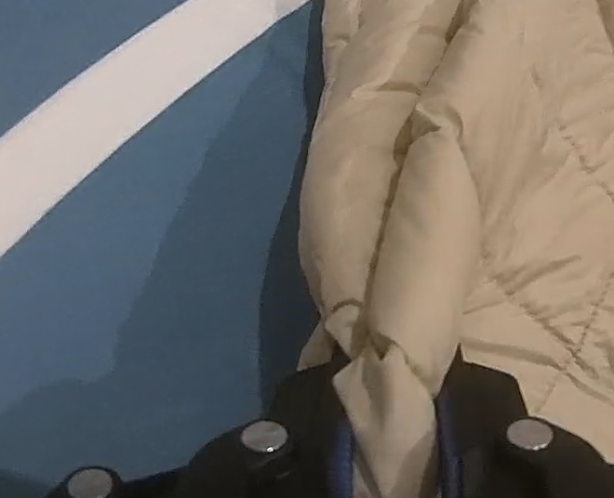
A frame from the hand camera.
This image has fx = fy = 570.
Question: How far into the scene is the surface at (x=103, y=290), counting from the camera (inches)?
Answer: The surface at (x=103, y=290) sits about 6 inches away.

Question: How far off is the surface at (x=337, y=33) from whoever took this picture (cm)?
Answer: Looks like 17 centimetres.

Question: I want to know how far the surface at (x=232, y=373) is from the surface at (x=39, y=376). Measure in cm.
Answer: I'd say 6 centimetres.

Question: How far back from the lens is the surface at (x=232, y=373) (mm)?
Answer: I'd say 164 millimetres.

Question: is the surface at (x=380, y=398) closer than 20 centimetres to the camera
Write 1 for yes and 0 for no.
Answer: 1

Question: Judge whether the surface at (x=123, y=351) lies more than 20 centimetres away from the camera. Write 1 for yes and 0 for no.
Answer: 0

